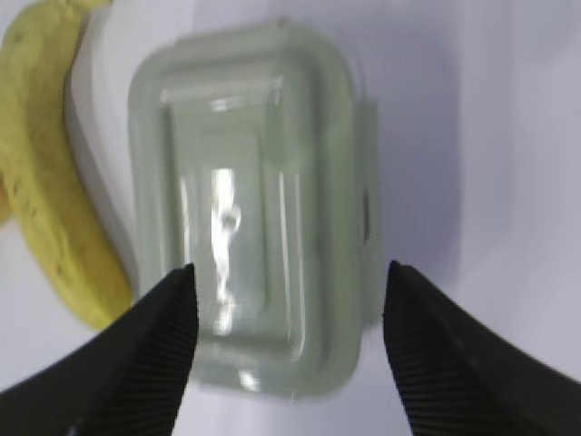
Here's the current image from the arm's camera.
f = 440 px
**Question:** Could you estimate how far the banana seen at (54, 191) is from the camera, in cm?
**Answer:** I'd say 26 centimeters.

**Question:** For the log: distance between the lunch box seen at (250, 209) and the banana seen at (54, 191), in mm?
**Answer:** 143 millimeters

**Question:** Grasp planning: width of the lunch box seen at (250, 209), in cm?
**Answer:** That'd be about 11 centimeters.

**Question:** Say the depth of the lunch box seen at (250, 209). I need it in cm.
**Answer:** 18 centimeters.

